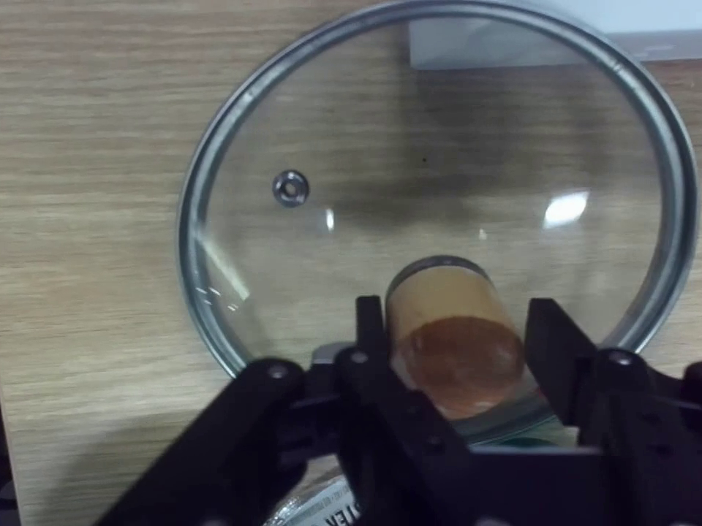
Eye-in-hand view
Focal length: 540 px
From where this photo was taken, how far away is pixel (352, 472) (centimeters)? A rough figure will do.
~12 cm.
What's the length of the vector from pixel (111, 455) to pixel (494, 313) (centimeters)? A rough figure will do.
~18 cm.
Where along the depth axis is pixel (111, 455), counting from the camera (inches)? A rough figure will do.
~9 in.
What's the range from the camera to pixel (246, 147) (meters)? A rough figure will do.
~0.21 m.
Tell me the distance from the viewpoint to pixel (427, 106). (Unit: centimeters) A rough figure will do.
~21 cm.
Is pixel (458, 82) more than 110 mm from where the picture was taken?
Yes.
